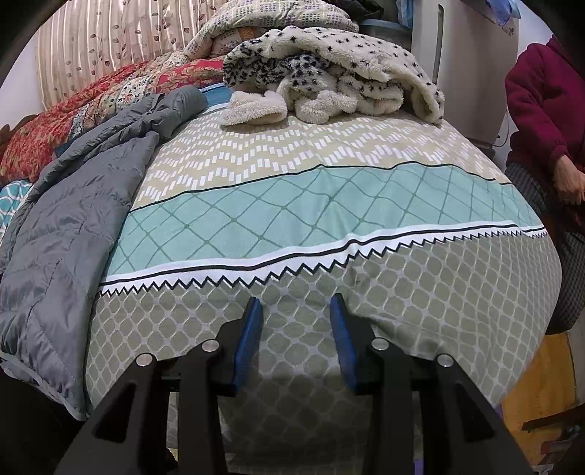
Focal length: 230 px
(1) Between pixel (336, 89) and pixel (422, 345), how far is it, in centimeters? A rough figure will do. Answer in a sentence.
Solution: Measured in 3D, the distance from pixel (422, 345) to pixel (336, 89) is 30 centimeters.
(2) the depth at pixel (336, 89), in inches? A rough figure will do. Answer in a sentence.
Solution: Looking through the camera, pixel (336, 89) is about 9 inches away.
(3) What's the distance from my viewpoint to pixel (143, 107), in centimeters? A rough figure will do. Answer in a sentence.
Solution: Measured from the camera, pixel (143, 107) is 29 centimeters away.
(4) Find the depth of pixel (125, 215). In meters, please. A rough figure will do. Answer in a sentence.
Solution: Pixel (125, 215) is at a depth of 0.17 meters.
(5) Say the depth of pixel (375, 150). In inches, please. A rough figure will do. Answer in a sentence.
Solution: From where the picture was taken, pixel (375, 150) is about 8 inches away.
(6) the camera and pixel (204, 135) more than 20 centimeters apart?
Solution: yes
